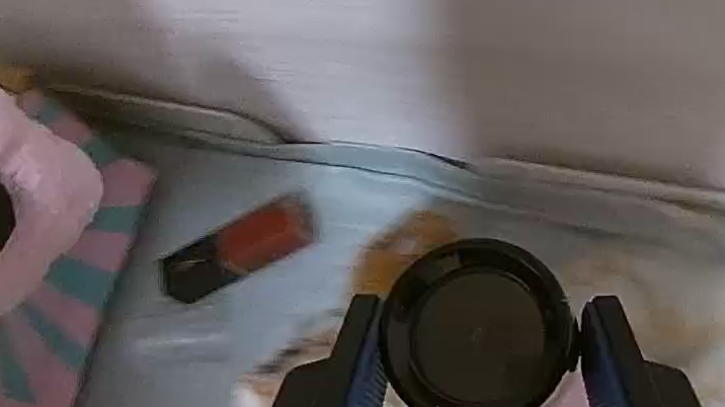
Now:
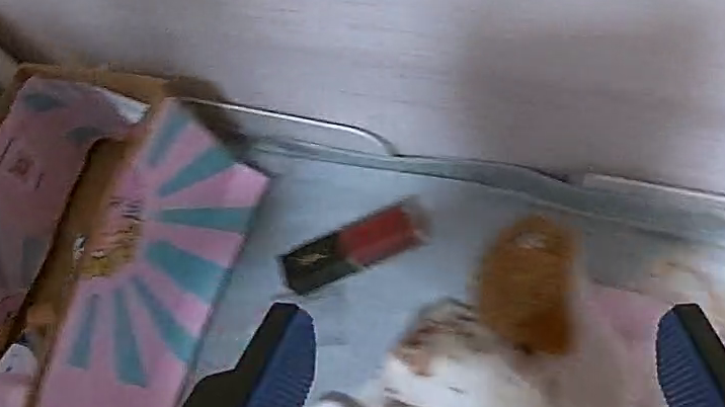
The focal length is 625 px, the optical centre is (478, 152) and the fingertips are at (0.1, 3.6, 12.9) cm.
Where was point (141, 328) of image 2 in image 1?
[22, 340]
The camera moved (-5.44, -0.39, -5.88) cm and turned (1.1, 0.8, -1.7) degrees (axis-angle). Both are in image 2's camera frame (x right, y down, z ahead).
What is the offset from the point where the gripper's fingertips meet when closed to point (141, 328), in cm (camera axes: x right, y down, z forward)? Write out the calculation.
In image 1: (22, 340)
Lens distortion: too large to triangulate
Depth ~ 30.6 cm
Right of the camera ~ -19.1 cm
Down from the camera ~ 10.0 cm
From the fingertips = (right, down, depth) - fingertips = (-19.1, 10.0, 30.6) - (0.1, 3.6, 12.9) = (-19.2, 6.4, 17.7) cm
Between the fingers? no
